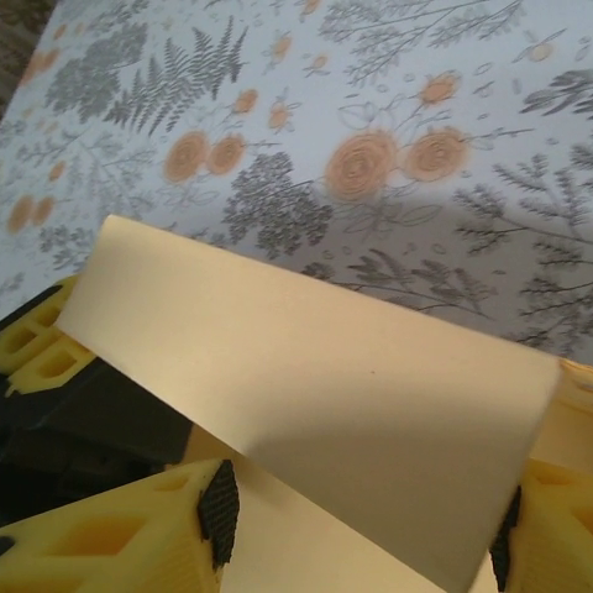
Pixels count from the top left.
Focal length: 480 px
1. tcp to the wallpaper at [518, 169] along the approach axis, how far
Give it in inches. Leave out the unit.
5.4
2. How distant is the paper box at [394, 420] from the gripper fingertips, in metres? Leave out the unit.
0.016
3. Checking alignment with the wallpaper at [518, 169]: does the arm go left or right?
right
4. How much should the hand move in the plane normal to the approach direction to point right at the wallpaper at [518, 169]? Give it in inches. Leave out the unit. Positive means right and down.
[2.8, -1.3]
